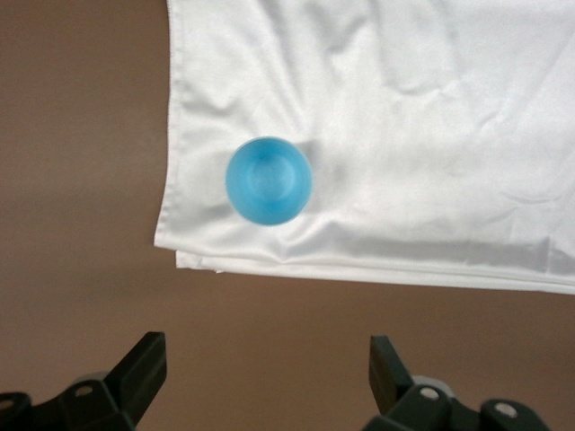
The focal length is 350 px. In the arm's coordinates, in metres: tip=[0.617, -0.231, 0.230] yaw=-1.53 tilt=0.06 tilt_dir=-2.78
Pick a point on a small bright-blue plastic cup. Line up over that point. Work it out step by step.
Small bright-blue plastic cup: pixel (268, 175)
Spot straight below the gripper: (277, 247)
Error right in the image ~ -0.004 m
Error up in the image ~ 0.079 m
Image right, in the arm's axes = (cos(yaw), sin(yaw)) = (cos(-1.53), sin(-1.53)) = (0.041, -0.999)
Image up, in the arm's axes = (-sin(yaw), cos(yaw)) = (0.999, 0.041)
Move = error right * image right + error up * image up = -0.004 * (0.041, -0.999) + 0.079 * (0.999, 0.041) = (0.079, 0.007) m
Goal = tip + move = (0.617, -0.231) + (0.079, 0.007) = (0.696, -0.224) m
Distance to move = sqrt(0.079**2 + 0.007**2) = 0.079 m
Lined up before moving (within 0.02 m)? 0.079 >= 0.02, so no
